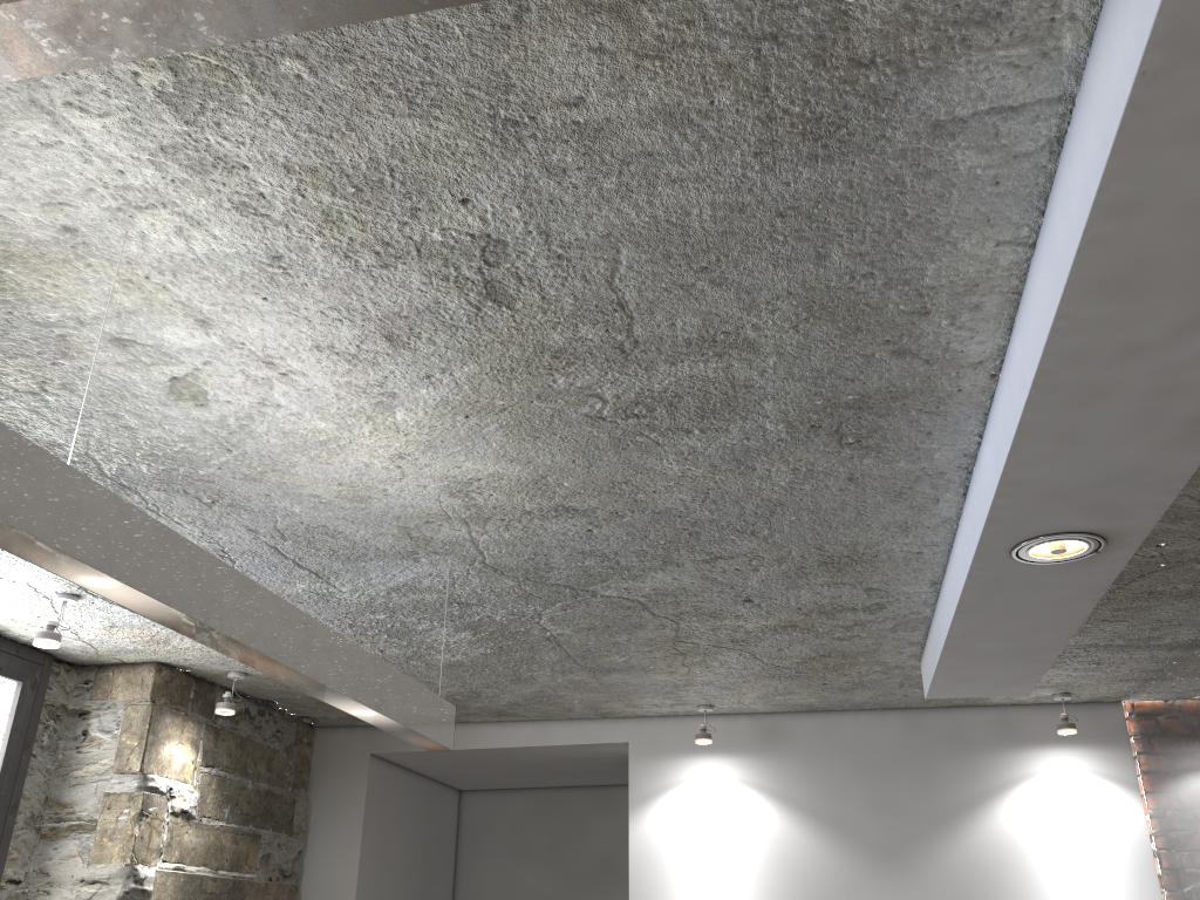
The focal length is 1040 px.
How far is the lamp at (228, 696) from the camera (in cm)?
414.2
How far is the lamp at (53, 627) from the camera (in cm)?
322.1
